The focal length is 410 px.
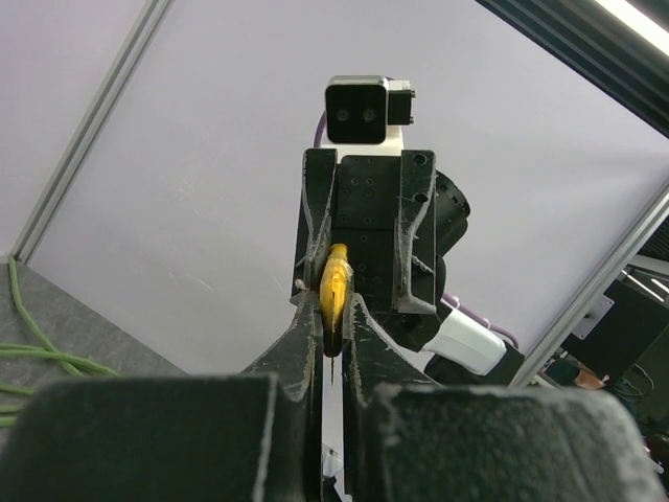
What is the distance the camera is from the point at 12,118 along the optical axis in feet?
2.205

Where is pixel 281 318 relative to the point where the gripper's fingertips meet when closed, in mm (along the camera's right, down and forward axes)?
(-124, 122, 724)

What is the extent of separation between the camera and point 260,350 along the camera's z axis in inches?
34.92

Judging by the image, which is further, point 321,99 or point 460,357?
point 321,99

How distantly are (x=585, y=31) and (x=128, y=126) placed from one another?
2.549 m

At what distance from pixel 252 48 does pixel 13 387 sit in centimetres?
68.6

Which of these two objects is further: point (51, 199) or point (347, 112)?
point (51, 199)

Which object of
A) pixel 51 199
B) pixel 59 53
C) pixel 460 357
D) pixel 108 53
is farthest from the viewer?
pixel 51 199

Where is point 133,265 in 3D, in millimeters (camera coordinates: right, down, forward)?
(-444, 28, 872)

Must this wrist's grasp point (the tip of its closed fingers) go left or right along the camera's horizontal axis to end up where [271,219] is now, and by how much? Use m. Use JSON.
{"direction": "left", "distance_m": 0.141}

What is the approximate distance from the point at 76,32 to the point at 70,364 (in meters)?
0.559

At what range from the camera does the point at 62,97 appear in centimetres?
74.0

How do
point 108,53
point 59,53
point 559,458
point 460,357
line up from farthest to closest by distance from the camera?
point 108,53
point 59,53
point 460,357
point 559,458

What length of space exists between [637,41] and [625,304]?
204.6cm

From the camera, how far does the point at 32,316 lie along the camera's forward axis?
28.62 inches

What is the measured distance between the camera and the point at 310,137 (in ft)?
2.644

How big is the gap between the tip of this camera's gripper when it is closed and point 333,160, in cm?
13.0

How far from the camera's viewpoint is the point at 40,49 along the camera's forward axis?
65.0 cm

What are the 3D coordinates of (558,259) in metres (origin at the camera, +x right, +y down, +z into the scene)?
(0.435, 0.016, 0.814)

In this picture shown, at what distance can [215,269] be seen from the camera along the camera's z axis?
0.865m

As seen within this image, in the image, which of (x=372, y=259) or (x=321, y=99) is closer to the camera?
(x=372, y=259)

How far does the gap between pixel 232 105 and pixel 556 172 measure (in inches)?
25.37

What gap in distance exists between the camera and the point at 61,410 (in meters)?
0.032

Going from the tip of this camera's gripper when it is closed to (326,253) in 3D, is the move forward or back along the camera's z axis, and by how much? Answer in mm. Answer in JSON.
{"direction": "forward", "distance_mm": 48}

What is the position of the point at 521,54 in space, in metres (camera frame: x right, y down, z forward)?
(0.333, -0.364, 0.751)

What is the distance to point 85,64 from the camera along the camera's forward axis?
2.442 ft

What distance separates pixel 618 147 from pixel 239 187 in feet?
2.424
